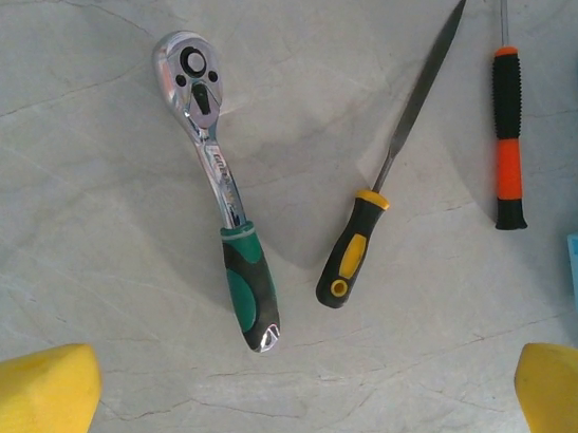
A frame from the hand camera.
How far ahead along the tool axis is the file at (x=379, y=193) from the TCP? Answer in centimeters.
13.2 centimetres
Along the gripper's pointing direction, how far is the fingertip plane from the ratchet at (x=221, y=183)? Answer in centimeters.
10.9 centimetres
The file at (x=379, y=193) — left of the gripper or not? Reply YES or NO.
NO
